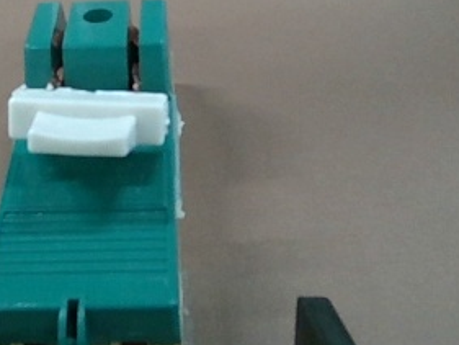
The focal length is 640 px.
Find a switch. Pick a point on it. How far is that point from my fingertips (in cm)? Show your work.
Where the fingertips would meet: at (107, 335), depth ≈ 16.4 cm
Switch: at (90, 203), depth ≈ 15.0 cm
Ahead = object depth - fingertip depth = 15.0 - 16.4 = -1.4 cm
Right of the fingertips ≈ -0.3 cm
Down from the fingertips ≈ -3.7 cm
Straight-line distance = sqrt(ahead^2 + right^2 + down^2) = sqrt((-1.4)^2 + (-0.3)^2 + (-3.7)^2) = 4.0 cm
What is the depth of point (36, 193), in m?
0.154
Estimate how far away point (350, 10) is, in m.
0.282
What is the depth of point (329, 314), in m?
0.138
